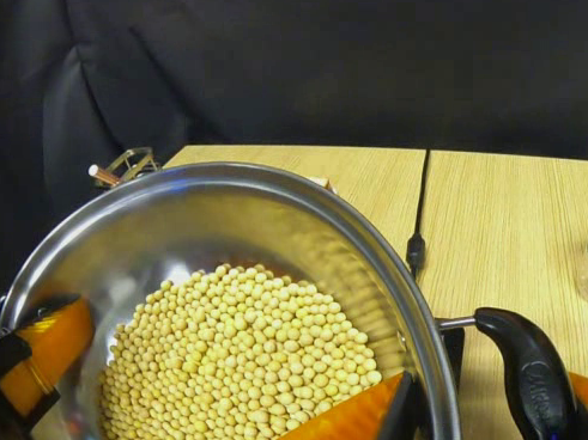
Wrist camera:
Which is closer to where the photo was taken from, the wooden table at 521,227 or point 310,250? point 310,250
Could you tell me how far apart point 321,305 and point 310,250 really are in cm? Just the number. 3.6
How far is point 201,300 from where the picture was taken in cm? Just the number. 24.4
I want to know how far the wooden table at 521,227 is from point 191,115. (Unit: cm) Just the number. 62.1
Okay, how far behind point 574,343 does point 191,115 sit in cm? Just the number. 47.0
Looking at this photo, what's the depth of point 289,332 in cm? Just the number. 21.0
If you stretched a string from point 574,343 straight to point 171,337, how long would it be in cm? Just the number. 30.8
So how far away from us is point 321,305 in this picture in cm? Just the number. 21.4
